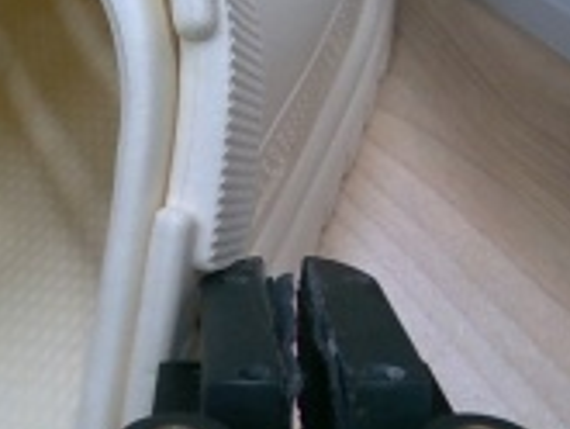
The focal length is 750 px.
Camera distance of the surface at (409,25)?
The surface at (409,25) appears at a camera distance of 20.9 centimeters.
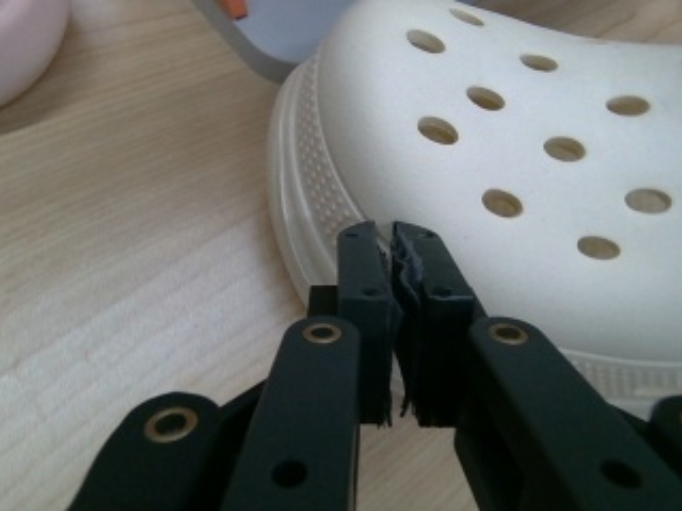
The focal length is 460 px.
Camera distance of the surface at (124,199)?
The surface at (124,199) appears at a camera distance of 14.7 centimeters.
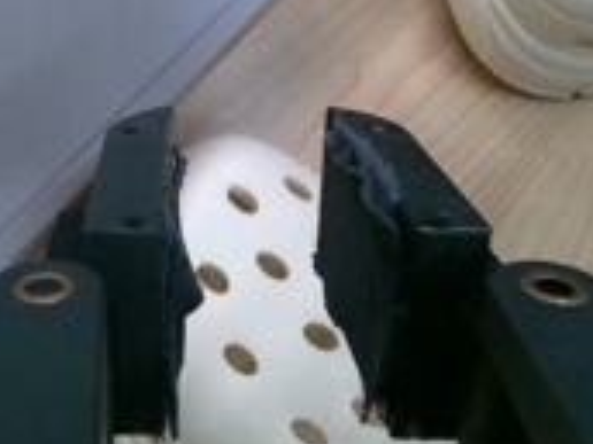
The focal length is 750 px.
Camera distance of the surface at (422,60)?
The surface at (422,60) appears at a camera distance of 34.5 centimeters.
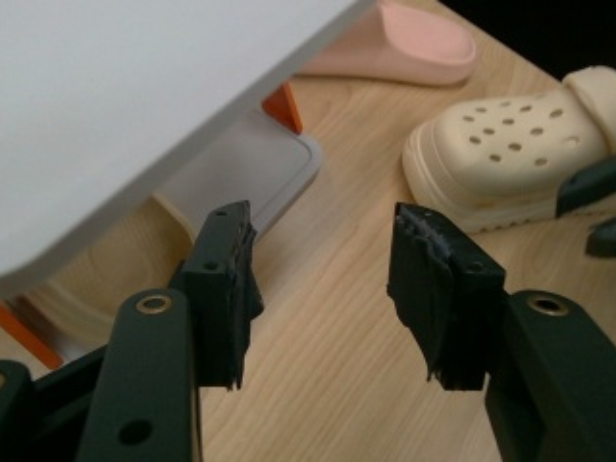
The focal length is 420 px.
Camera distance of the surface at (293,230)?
The surface at (293,230) appears at a camera distance of 31.0 centimeters.
